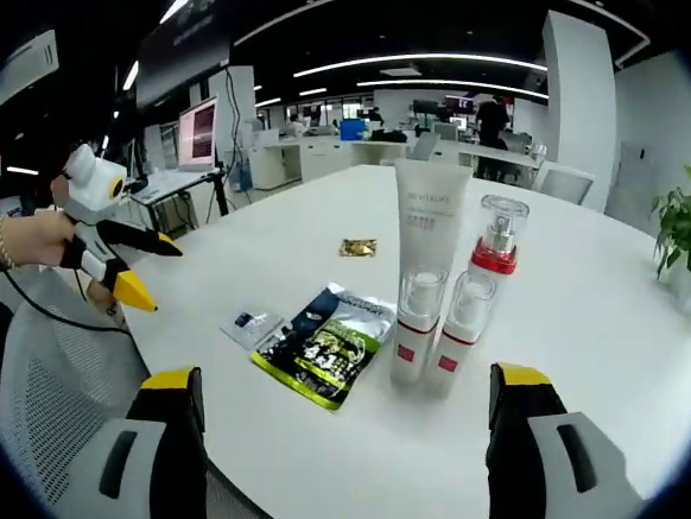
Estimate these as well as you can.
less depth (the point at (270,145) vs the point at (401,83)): the point at (270,145)
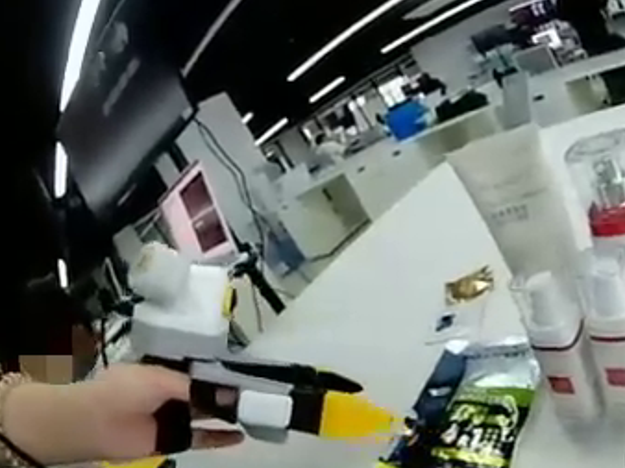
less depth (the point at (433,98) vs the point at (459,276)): the point at (459,276)
